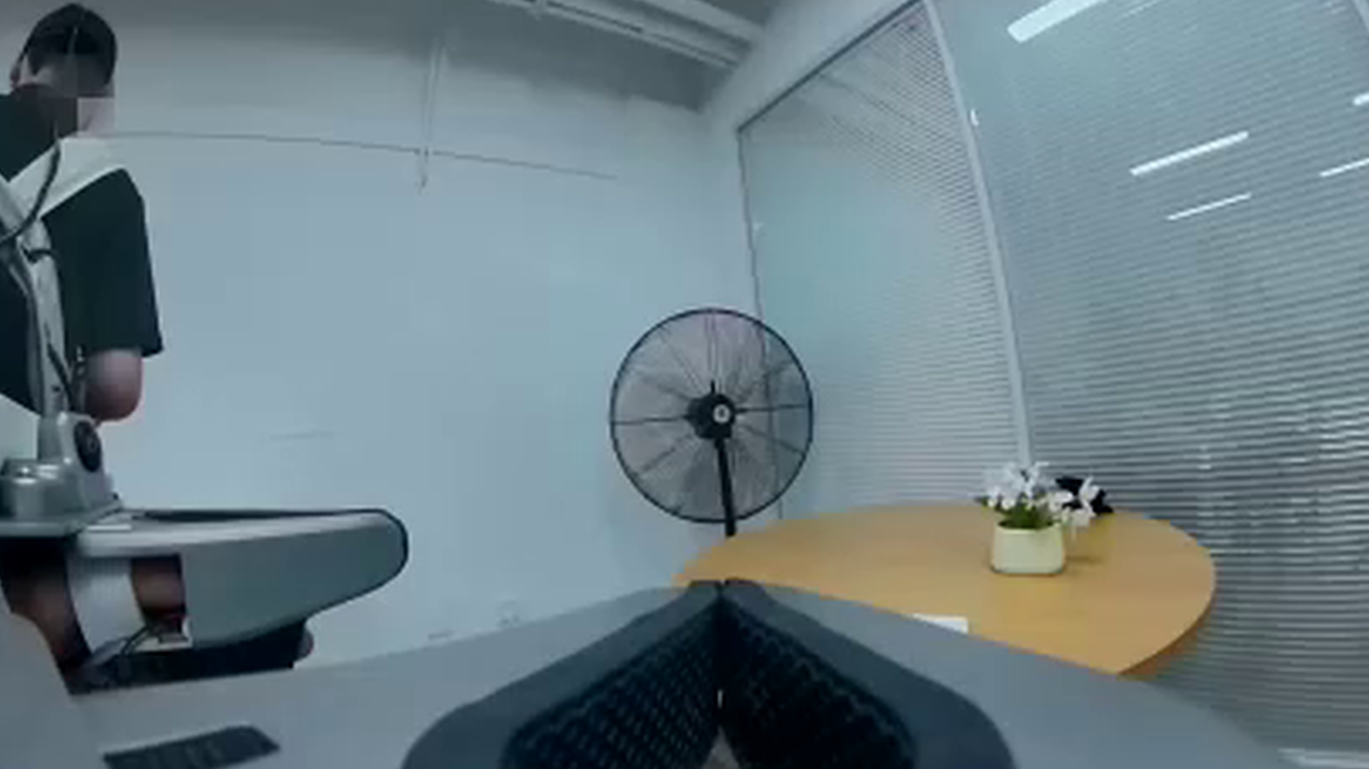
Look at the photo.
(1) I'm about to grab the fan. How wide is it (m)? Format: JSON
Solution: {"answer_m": 0.77}
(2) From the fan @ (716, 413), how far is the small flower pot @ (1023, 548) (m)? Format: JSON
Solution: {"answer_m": 1.23}
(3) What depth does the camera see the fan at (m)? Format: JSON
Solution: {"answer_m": 1.85}
